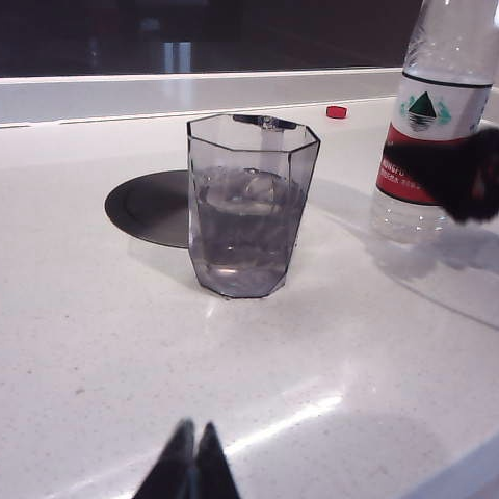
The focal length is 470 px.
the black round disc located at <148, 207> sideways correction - 78mm to the left
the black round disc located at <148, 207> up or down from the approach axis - down
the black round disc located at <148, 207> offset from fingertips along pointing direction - 315mm
